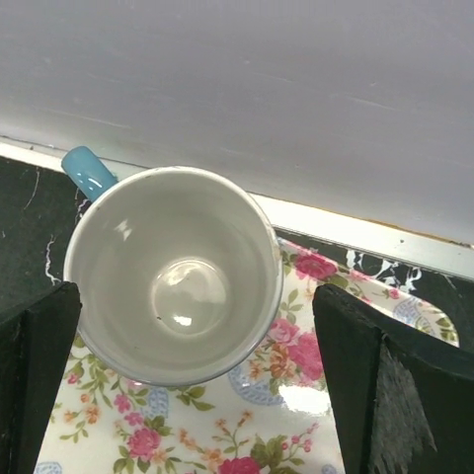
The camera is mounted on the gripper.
Input: Is the blue-handled cup located at (173, 262) too wide to grasp if the fingers open to 3 cm?
Output: Yes
Input: can you tell me if the blue-handled cup located at (173, 262) is down or up from the floral tray located at (245, 424) in the picture?
Output: Up
Input: left or right: which way does the blue-handled cup located at (173, 262) go to reach the floral tray located at (245, 424)?
Output: Right
